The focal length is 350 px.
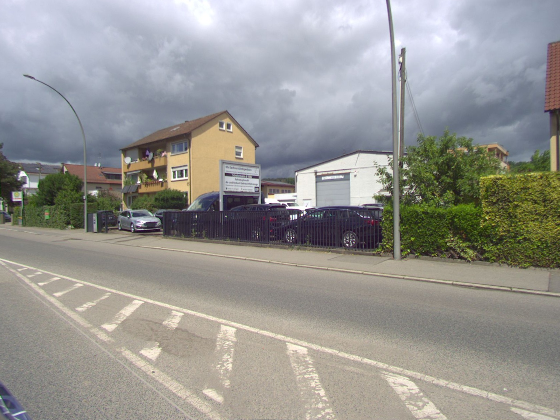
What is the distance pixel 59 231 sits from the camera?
2632 centimetres

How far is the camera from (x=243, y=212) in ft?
47.3

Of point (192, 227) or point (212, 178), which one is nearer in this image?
point (192, 227)

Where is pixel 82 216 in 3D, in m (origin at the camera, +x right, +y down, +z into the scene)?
(-16.01, 0.48, 27.68)

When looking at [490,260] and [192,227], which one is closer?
[490,260]

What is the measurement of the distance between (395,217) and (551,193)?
349 centimetres

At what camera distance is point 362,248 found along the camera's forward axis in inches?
456

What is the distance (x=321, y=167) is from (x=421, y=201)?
25.1 meters

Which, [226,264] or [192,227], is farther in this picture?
[192,227]

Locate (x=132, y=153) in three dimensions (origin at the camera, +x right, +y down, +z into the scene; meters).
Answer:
(-18.78, -6.99, 43.69)

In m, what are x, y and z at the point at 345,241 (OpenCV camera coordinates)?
(2.30, 1.08, 12.32)

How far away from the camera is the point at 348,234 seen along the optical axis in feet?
40.4

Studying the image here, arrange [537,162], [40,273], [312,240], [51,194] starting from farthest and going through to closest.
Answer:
1. [537,162]
2. [51,194]
3. [312,240]
4. [40,273]

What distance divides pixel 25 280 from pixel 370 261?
27.8 feet

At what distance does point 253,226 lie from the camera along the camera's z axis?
13921 mm

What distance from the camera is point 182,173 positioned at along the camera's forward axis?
131 ft

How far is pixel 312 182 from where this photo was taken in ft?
121

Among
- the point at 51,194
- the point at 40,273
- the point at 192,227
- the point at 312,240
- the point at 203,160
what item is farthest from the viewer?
the point at 203,160

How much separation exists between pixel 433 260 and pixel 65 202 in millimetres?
27576

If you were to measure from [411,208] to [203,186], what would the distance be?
29588 mm

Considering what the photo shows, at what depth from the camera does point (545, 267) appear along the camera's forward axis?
27.3 feet

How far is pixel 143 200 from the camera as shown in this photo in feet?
122

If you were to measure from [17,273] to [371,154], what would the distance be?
1164 inches
